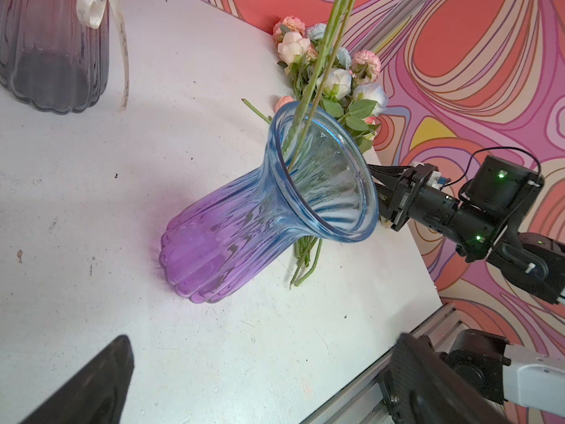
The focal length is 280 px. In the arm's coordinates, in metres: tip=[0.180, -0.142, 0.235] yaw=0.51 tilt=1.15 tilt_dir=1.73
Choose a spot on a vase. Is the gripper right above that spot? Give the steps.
Vase: at (223, 239)
Spot straight below the gripper: (107, 373)
Offset right in the image ≈ 0.041 m
Offset up in the image ≈ 0.088 m
Image right, in the arm's axes = (cos(yaw), sin(yaw)) = (cos(0.51), sin(0.51)) = (0.873, 0.488)
Image up, in the arm's axes = (-sin(yaw), cos(yaw)) = (-0.488, 0.873)
Move = offset right · image right + offset up · image up = 0.041 · (0.873, 0.488) + 0.088 · (-0.488, 0.873) = (-0.007, 0.097) m
Goal = tip + move = (0.180, -0.142) + (-0.007, 0.097) = (0.173, -0.045) m
Distance to move = √((-0.007)² + 0.097²) = 0.097 m
Lined up (within 0.02 m)? 0.097 ≥ 0.02, so no
